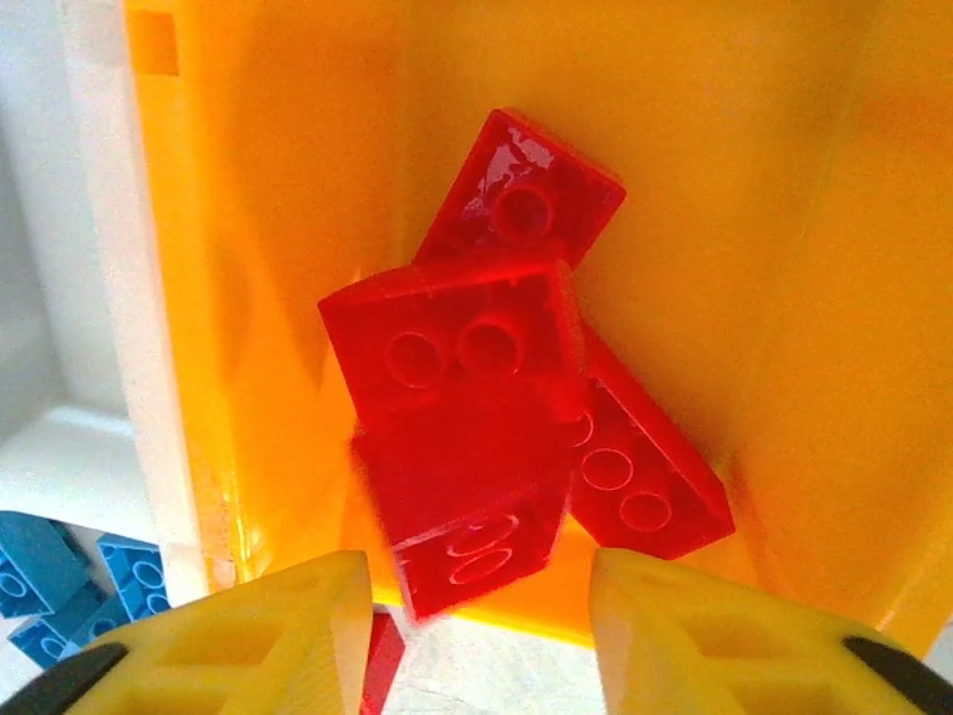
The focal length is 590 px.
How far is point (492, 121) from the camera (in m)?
0.115
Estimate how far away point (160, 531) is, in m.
0.111
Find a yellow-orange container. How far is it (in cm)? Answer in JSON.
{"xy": [769, 274], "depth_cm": 14.0}
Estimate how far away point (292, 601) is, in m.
0.073
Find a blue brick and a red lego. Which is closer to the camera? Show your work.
Blue brick: at (40, 574), depth: about 23.3 cm
Red lego: at (524, 189), depth: about 11.4 cm
Compare the depths: 11.4 < 23.3
Closer to the camera: red lego
